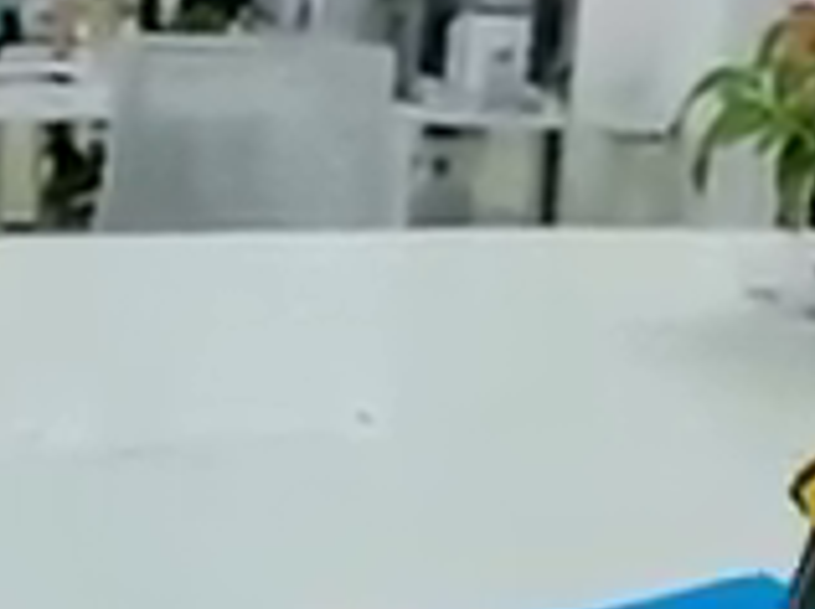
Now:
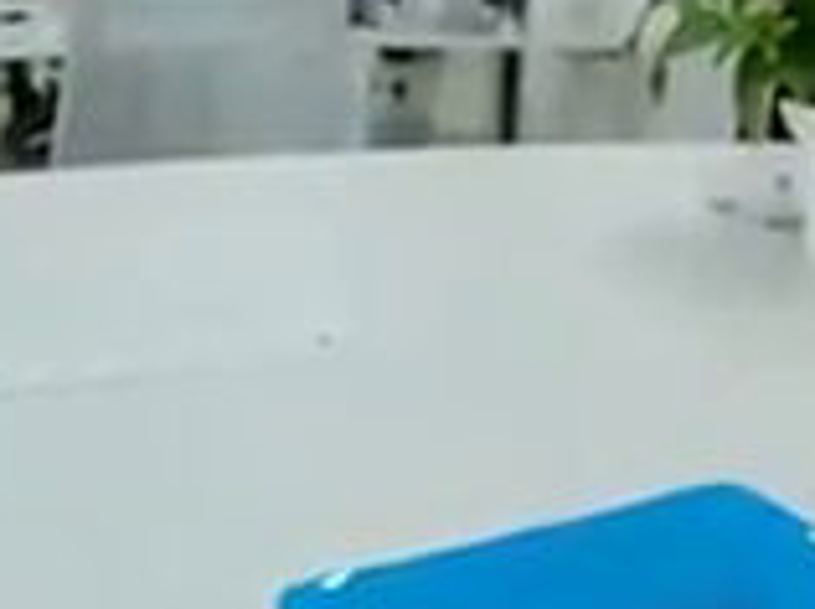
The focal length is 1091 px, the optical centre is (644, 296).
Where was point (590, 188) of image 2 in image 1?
[629, 273]
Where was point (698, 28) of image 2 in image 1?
[742, 117]
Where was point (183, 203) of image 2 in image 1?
[225, 275]
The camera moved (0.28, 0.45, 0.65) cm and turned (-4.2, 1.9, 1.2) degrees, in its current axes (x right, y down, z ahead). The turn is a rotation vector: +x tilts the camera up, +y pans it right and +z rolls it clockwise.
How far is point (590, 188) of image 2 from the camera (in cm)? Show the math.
Same point in image 1: (629, 273)
Lens distortion: small
Without the rotation = (629, 273) rotated by (4.2, -1.9, -1.2) degrees = (591, 193)
Disparity in y = 193 − 188 = 5 px, too small to triangulate
Depth ≈ 106.7 cm
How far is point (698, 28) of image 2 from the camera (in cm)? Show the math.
Same point in image 1: (742, 117)
Lens distortion: small
Without the rotation = (742, 117) rotated by (4.2, -1.9, -1.2) degrees = (702, 33)
Disparity in y = 33 − 28 = 5 px, too small to triangulate
Depth ≈ 83.2 cm
